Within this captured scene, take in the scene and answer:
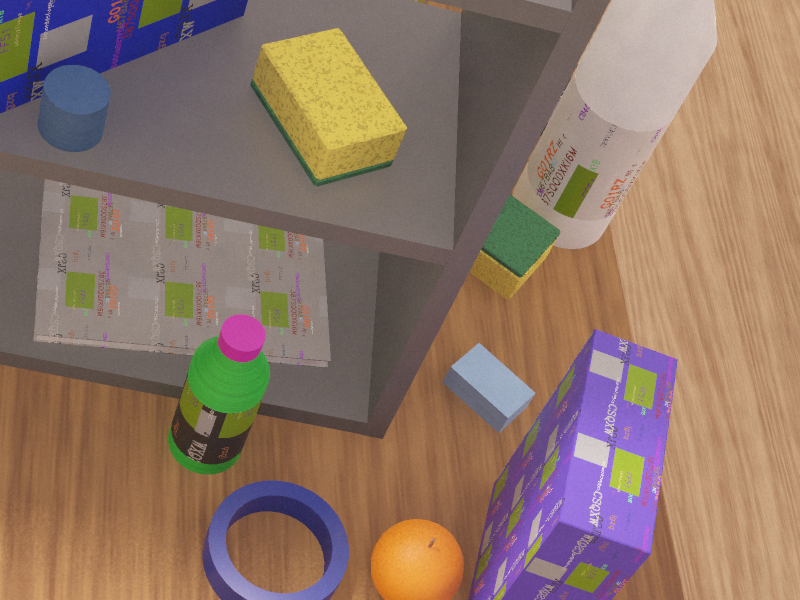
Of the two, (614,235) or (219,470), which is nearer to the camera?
(219,470)

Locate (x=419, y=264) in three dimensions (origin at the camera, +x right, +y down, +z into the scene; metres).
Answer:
(0.014, -0.025, 1.133)

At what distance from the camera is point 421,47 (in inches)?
44.89

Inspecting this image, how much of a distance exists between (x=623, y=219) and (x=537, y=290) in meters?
1.434

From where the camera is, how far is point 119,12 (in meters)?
1.003

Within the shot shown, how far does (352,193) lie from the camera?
3.414ft

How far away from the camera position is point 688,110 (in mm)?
2965

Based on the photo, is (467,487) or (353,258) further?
(353,258)

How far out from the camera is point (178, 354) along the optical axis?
1.191 metres

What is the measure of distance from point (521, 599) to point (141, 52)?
43.7 centimetres

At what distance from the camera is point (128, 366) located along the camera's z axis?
1173 mm

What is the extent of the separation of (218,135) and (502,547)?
1.120 feet

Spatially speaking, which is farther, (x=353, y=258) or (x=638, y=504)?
(x=353, y=258)

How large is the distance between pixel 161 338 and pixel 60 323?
0.074m

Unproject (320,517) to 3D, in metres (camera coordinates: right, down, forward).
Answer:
(-0.056, 0.155, 1.134)

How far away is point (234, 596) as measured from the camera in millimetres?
1087

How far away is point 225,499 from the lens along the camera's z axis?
1122 mm
